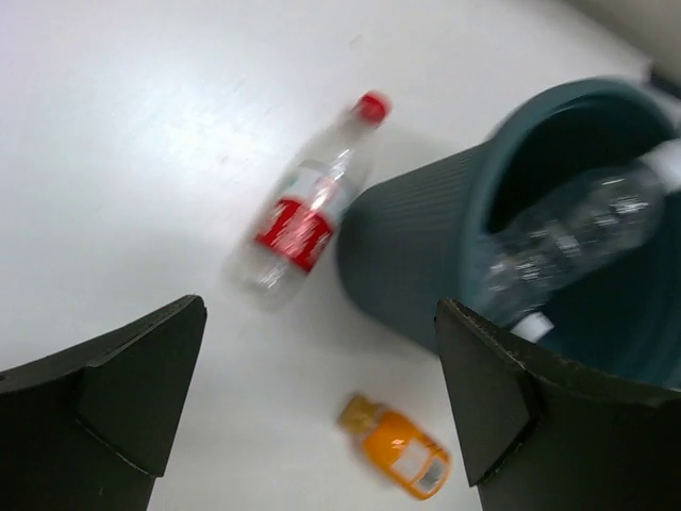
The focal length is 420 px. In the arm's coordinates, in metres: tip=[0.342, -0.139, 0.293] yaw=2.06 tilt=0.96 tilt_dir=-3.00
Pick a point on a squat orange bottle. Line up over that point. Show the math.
Squat orange bottle: at (402, 460)
Going straight down, the gripper lands at: (203, 274)
Error right in the picture ≈ 0.186 m
Error up in the picture ≈ -0.190 m
Picture right, in the arm's axes = (cos(yaw), sin(yaw)) = (cos(2.06), sin(2.06)) = (-0.470, 0.883)
Picture up, in the arm's axes = (-sin(yaw), cos(yaw)) = (-0.883, -0.470)
Move = error right × picture right + error up × picture up = 0.186 × (-0.470, 0.883) + (-0.190) × (-0.883, -0.470) = (0.080, 0.254) m
New position = tip + move = (0.342, -0.139) + (0.080, 0.254) = (0.422, 0.115) m
Length of the move = √(0.080² + 0.254²) = 0.266 m
Lined up to begin with (within 0.02 m)? 0.266 ≥ 0.02, so no
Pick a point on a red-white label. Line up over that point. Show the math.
Red-white label: at (303, 218)
Going straight down, the gripper lands at: (203, 274)
Error right in the picture ≈ 0.076 m
Error up in the picture ≈ 0.051 m
Picture right, in the arm's axes = (cos(yaw), sin(yaw)) = (cos(2.06), sin(2.06)) = (-0.470, 0.883)
Picture up, in the arm's axes = (-sin(yaw), cos(yaw)) = (-0.883, -0.470)
Move = error right × picture right + error up × picture up = 0.076 × (-0.470, 0.883) + 0.051 × (-0.883, -0.470) = (-0.081, 0.043) m
New position = tip + move = (0.342, -0.139) + (-0.081, 0.043) = (0.261, -0.096) m
Length of the move = √((-0.081)² + 0.043²) = 0.092 m
Lined up to begin with (within 0.02 m)? 0.092 ≥ 0.02, so no
